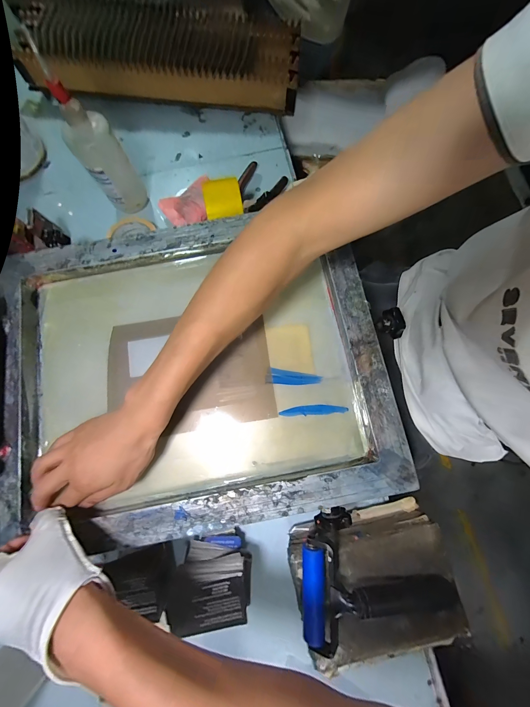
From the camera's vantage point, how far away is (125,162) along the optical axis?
449 millimetres

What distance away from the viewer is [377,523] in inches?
14.85

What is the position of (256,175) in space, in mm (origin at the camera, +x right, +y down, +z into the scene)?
(-18, -374, 543)

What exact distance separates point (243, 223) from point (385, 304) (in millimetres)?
291

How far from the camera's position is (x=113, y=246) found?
367mm

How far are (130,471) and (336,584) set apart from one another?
0.919 feet

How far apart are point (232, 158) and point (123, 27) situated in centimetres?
31.4

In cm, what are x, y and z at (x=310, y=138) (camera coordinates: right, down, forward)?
(13.3, -63.1, 75.8)

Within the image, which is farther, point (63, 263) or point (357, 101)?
point (357, 101)

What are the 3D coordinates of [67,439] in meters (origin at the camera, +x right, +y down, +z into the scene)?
(-0.242, 0.104, 0.315)

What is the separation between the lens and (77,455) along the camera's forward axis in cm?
28.7

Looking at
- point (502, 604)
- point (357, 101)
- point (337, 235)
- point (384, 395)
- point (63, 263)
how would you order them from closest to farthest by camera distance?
point (337, 235), point (384, 395), point (63, 263), point (357, 101), point (502, 604)

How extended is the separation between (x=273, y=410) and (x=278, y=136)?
1.904 ft

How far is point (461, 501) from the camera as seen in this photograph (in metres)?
1.251

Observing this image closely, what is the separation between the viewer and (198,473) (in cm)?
32.8

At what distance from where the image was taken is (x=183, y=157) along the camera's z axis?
0.553 metres

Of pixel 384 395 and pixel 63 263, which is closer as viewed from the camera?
pixel 384 395

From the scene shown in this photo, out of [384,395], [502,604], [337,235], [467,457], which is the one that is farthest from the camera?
[502,604]

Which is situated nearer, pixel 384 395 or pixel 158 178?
pixel 384 395

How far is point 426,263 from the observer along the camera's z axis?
0.477 meters

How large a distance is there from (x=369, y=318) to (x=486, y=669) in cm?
152.9

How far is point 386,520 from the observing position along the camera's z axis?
0.379m

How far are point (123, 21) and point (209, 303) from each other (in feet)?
2.291
